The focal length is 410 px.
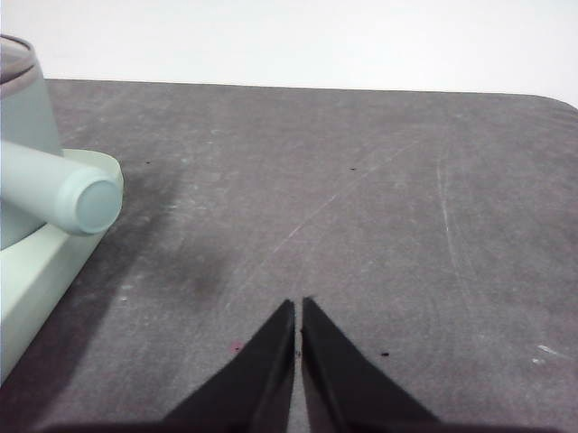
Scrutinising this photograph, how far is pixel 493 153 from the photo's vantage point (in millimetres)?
496

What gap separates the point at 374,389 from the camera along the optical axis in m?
0.075

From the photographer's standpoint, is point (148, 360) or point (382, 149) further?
point (382, 149)

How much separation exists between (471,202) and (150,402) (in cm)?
32.8

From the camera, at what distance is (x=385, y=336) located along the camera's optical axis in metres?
0.261

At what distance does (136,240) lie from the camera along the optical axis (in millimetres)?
333

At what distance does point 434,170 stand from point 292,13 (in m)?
0.346

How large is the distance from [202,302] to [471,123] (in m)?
0.475

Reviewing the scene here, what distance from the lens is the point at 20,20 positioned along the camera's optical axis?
63.2 centimetres

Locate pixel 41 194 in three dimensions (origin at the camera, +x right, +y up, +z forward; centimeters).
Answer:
(-10.9, 0.9, 17.5)

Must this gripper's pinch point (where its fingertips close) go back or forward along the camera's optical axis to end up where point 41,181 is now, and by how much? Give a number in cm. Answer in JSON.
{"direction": "forward", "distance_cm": 5.4}

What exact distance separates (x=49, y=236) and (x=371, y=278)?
0.215 metres

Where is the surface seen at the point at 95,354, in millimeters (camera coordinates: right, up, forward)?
(-119, -83, 242)

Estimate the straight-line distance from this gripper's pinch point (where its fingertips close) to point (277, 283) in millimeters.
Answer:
176

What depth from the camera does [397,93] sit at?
26.86 inches

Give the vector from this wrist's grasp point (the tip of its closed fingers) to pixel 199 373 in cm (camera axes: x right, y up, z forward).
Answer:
(-5.7, -6.1, 11.2)

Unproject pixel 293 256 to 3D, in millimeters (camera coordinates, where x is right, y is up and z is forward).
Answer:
(-2, -33, 323)

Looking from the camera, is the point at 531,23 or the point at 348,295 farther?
the point at 531,23

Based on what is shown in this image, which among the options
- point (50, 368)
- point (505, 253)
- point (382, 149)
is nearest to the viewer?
point (50, 368)

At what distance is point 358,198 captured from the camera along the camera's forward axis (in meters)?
0.400

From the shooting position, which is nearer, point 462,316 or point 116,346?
point 116,346

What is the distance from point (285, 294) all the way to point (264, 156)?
220 millimetres

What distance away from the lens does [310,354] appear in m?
0.098

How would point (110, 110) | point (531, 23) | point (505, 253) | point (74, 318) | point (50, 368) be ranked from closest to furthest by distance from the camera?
point (50, 368)
point (74, 318)
point (505, 253)
point (110, 110)
point (531, 23)

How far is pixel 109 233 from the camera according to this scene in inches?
13.33

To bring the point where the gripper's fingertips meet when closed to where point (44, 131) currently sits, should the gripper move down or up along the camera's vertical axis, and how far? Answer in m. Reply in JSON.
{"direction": "up", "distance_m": 0.081}

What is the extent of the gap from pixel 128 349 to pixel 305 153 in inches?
11.80
